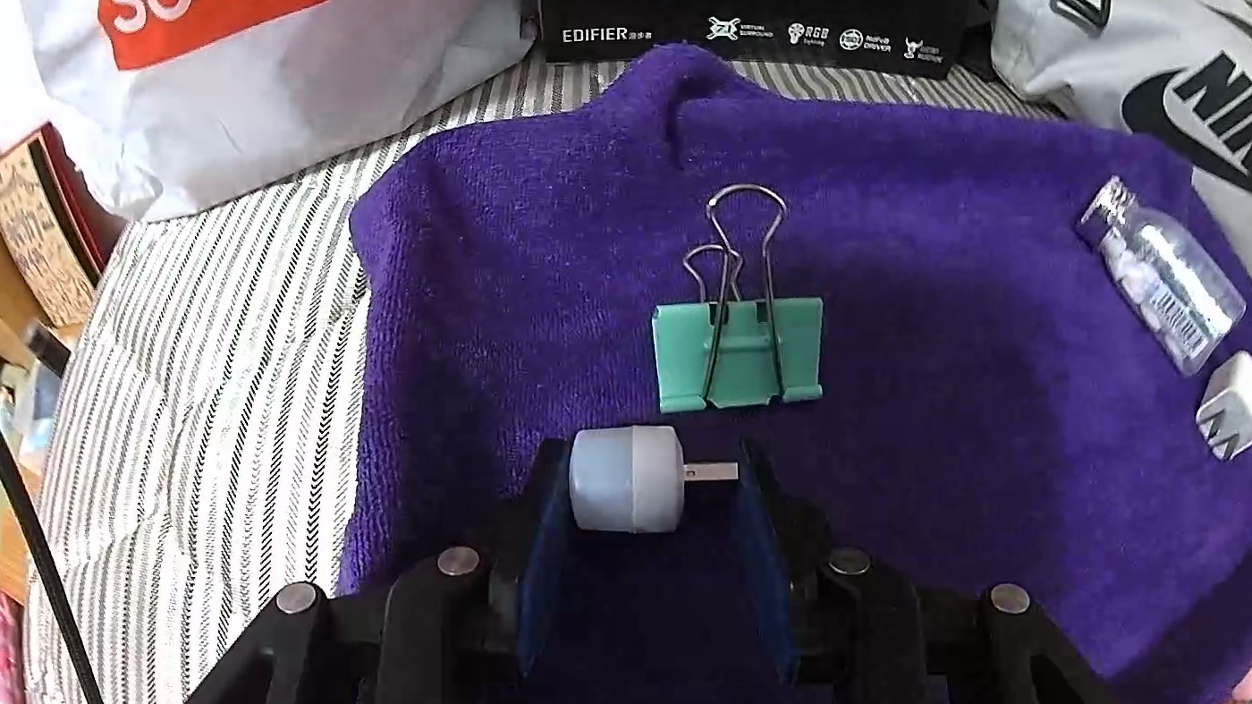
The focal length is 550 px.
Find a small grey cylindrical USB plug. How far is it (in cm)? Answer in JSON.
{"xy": [627, 478], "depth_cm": 10.4}
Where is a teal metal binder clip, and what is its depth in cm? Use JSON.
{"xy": [739, 352], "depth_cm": 13.0}
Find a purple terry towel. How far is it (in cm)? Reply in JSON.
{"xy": [929, 413], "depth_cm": 13.5}
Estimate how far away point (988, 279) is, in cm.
16.1
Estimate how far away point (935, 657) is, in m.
0.063
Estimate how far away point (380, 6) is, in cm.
14.2
